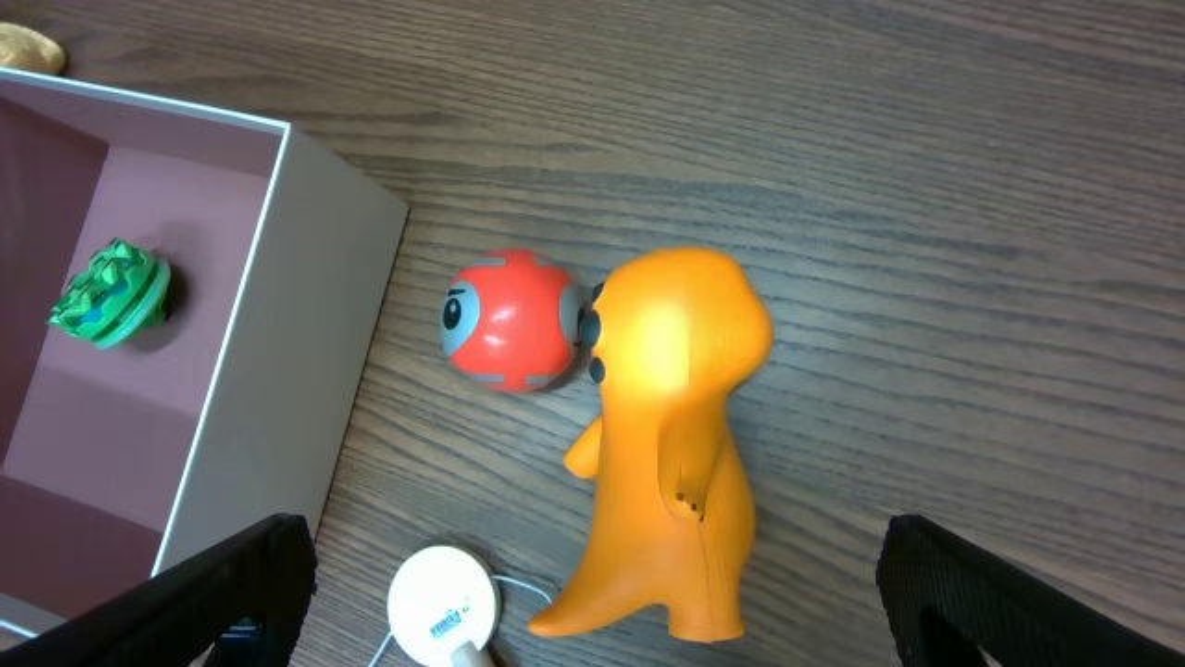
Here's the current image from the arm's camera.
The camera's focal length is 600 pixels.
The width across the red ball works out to 0.054 metres.
